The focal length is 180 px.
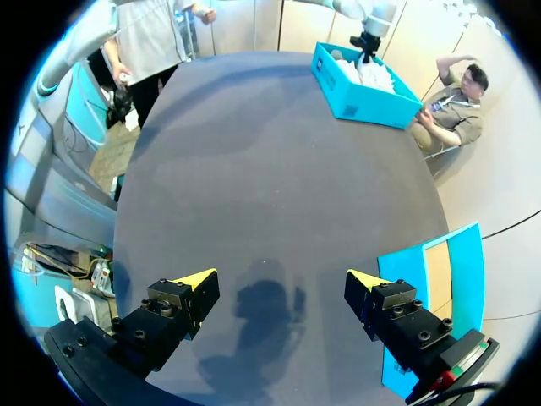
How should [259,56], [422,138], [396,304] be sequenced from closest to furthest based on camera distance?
[396,304]
[259,56]
[422,138]

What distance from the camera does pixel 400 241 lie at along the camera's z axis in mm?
364

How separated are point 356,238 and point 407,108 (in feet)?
1.533

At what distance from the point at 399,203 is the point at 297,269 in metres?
0.318

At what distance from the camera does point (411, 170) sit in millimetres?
446

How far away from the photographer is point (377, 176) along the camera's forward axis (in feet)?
1.378

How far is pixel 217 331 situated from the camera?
27.0cm

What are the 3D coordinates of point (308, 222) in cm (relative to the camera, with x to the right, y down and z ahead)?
(5.4, 2.9, 36.2)

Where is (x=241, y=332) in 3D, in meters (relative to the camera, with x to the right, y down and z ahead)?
(-0.079, 0.240, 0.275)

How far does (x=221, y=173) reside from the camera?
1.261 feet

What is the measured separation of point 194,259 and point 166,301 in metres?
0.285

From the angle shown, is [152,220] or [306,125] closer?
[152,220]

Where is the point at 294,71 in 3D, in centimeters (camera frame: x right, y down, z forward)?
(4.9, -55.9, 57.3)

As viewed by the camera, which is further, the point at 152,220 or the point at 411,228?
the point at 411,228

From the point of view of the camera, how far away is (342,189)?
396mm

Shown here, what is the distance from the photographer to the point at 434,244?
22.1 cm

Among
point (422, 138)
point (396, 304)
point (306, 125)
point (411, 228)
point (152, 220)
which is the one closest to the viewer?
point (396, 304)

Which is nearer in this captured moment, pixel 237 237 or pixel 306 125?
pixel 237 237

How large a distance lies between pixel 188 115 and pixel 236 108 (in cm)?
15.9

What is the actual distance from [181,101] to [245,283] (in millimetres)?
621

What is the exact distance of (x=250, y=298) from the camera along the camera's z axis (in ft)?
0.990

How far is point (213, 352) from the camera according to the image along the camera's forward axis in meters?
0.251

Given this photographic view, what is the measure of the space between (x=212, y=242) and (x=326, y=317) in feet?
0.896
